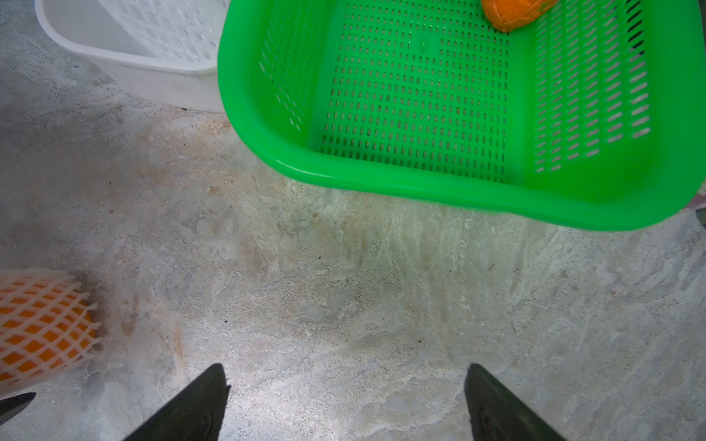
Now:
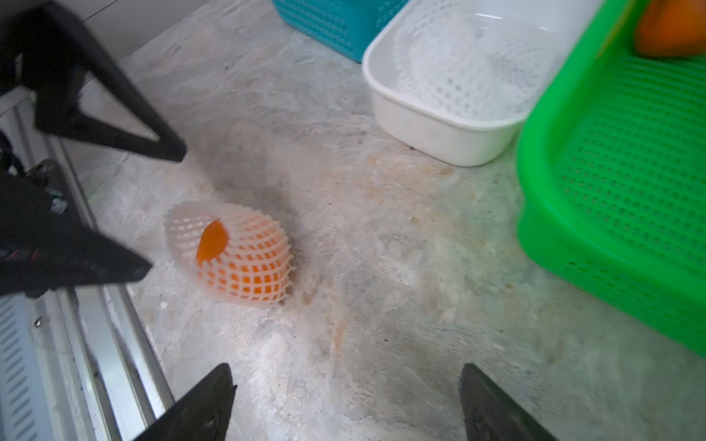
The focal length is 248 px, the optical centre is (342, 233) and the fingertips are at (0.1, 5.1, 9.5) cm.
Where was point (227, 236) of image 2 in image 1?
out of view
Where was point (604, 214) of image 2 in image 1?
[372, 130]
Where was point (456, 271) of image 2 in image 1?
[268, 223]
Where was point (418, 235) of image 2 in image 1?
[222, 203]
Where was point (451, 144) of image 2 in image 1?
[205, 93]
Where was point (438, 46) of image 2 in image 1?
out of view
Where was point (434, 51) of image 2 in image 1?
out of view
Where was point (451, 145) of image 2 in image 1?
[206, 95]
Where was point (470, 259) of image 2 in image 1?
[278, 205]
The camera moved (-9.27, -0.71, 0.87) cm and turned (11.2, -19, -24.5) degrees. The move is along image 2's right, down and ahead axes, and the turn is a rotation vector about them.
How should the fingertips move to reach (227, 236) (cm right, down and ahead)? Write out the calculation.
In image 1: out of view, so can't triangulate
Depth by eye ~ 18.3 cm
Right of the camera = (x - centre x) * depth / focal length = (227 - 342) * 18.3 / 248 = -8.5 cm
Down from the camera = (y - centre y) * depth / focal length = (236 - 233) * 18.3 / 248 = 0.2 cm
Offset = (right, down, depth) - fingertips = (-8.5, 0.2, 18.3) - (0.1, 5.1, 9.5) = (-8.6, -4.9, 8.8) cm
Would the fingertips close on that exact spot? no
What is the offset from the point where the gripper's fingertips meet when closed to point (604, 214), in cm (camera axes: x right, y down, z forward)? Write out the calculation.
In image 1: (372, 130)
Lens distortion: small
Without the rotation = (372, 130) rotated by (-11.2, 19, 24.5) degrees = (490, 214)
Shift in x = 490 - 604 = -114 px
Pixels from centre = 490 - 342 = 148 px
Depth = (focal length * move right - pixels from centre * move ahead) / shift = (248 * (-9.27) - 148 * 0.87) / (-114) = (-2298.96 - 128.76) / (-114) = -2427.72 / (-114) = 21.3 cm
Right of the camera ~ 22.6 cm
Down from the camera ~ -1.5 cm
Offset = (right, down, depth) - fingertips = (22.6, -1.5, 21.3) - (0.1, 5.1, 9.5) = (22.5, -6.6, 11.8) cm
Would the fingertips close on that exact spot? no
